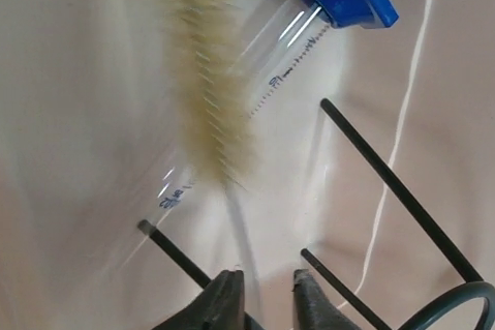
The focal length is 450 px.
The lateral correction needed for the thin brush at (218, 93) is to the left.
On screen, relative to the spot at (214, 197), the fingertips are lower.
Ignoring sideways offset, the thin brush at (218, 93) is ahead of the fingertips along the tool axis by 8.8 centimeters.
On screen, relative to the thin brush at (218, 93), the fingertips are lower.
